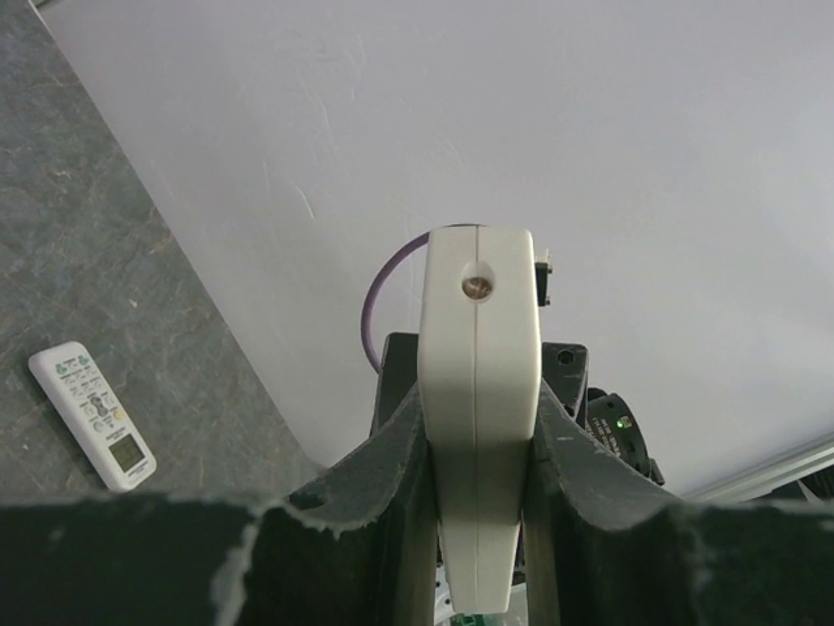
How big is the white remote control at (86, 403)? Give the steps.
Real span ≈ 13.0 cm
Opposite edges: (51, 348), (137, 484)
Span in the image = √((137 − 51)² + (484 − 348)²) = 161 px
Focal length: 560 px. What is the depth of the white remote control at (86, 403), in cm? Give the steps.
Depth = focal length × real span / span in the image = 560 × 13.0 / 161 = 45.2 cm
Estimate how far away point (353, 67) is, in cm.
72.4
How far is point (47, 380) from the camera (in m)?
0.436
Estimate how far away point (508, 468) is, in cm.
10.9
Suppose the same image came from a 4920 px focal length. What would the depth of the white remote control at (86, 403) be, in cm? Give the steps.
Depth = focal length × real span / span in the image = 4920 × 13.0 / 161 = 397.3 cm
